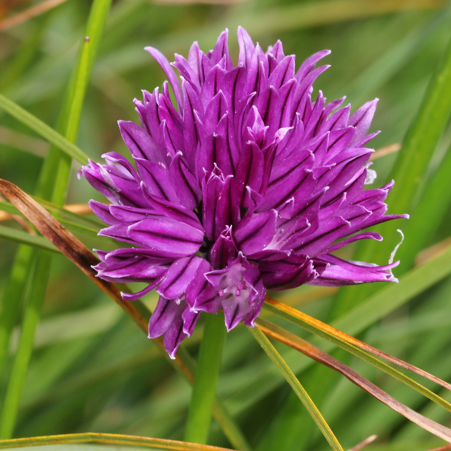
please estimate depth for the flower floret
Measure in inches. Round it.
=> 3
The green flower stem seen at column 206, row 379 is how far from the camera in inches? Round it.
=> 3
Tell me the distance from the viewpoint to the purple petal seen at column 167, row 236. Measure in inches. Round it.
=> 3
